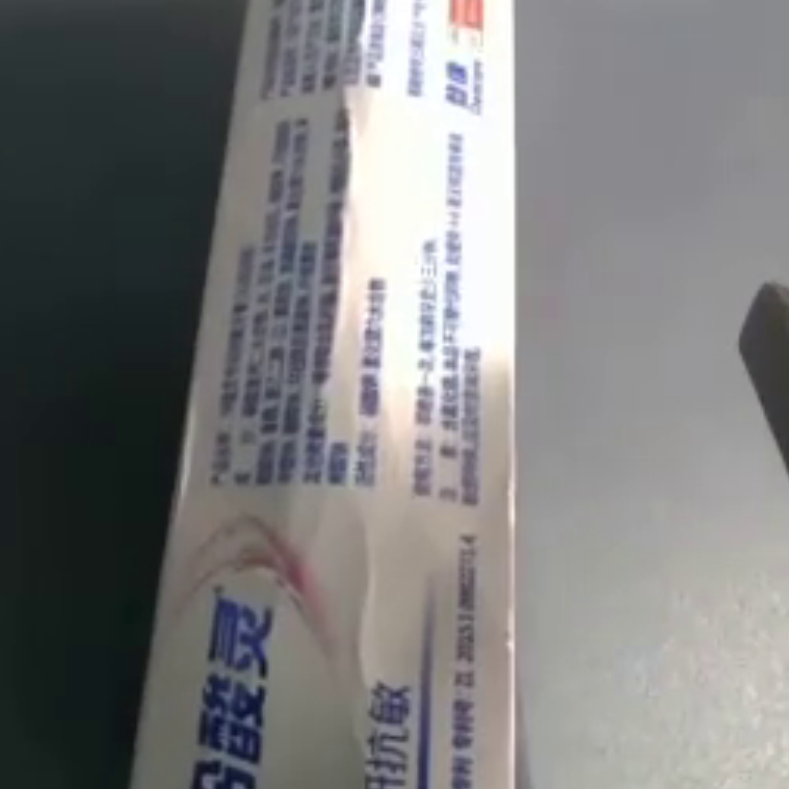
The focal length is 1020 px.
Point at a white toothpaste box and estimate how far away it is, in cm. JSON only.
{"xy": [322, 759], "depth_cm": 10.4}
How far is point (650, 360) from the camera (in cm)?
18.7
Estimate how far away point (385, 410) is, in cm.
11.8
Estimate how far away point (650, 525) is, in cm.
17.3
